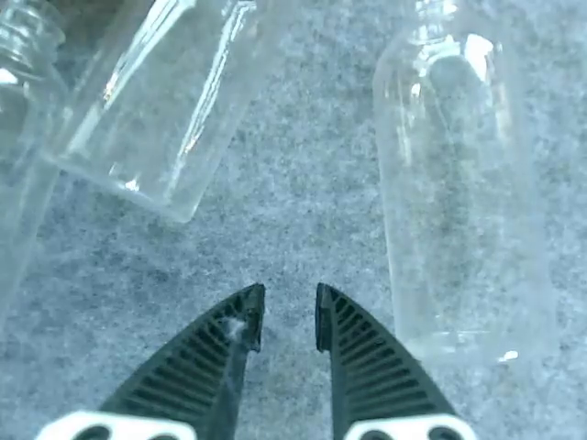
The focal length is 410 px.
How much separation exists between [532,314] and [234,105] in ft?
0.401

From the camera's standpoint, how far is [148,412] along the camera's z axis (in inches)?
3.09

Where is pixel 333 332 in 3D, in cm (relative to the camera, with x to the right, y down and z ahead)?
(0.7, 2.7, 9.9)

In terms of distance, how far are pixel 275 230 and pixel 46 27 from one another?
0.091m

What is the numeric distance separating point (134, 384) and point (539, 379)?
126mm

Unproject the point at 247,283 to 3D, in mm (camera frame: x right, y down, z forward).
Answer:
(-18, 20, 133)

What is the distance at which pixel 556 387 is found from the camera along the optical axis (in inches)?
5.40

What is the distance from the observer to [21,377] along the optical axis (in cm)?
12.4

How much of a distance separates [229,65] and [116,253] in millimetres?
72

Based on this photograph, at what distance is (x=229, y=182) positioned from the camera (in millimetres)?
136

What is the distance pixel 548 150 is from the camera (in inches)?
5.74

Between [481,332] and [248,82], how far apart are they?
11.4 centimetres

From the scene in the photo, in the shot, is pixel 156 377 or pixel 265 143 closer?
pixel 156 377

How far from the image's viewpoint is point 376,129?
14.2cm

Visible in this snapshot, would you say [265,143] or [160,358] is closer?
[160,358]

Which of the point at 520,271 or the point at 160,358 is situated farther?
the point at 520,271

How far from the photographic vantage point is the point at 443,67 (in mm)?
147

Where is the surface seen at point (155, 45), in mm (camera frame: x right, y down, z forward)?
(-50, -59, 140)

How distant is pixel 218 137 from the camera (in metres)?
0.138

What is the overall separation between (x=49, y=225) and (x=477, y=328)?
142 mm

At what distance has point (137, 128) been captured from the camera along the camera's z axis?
0.445 feet
